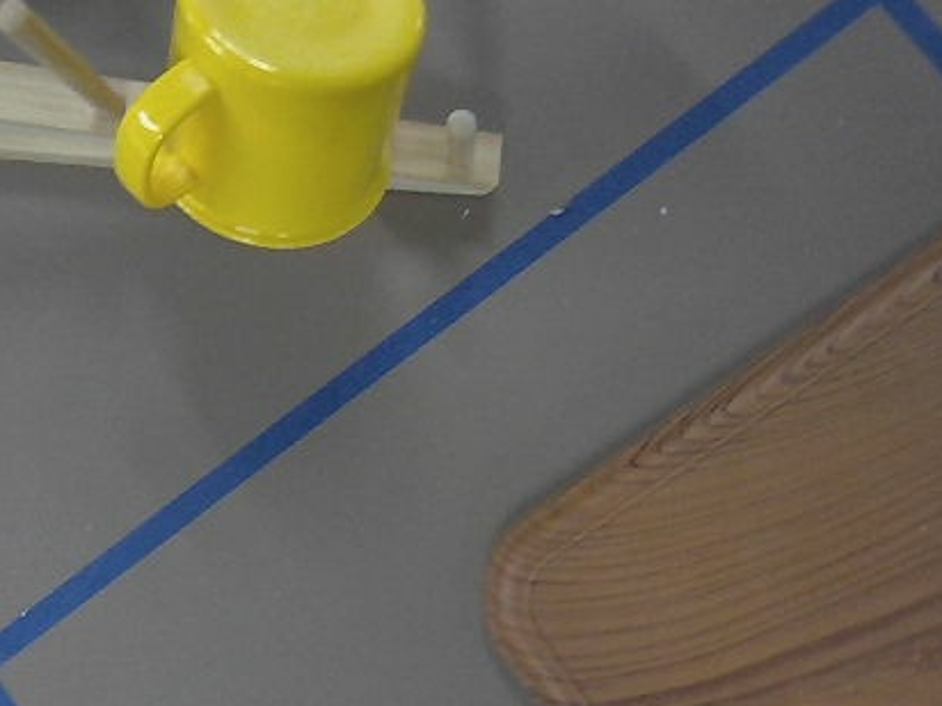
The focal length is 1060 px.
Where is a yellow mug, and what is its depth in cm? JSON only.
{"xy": [264, 131], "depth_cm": 27.8}
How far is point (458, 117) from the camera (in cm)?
31.6
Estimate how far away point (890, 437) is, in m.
0.343
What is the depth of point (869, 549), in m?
0.343
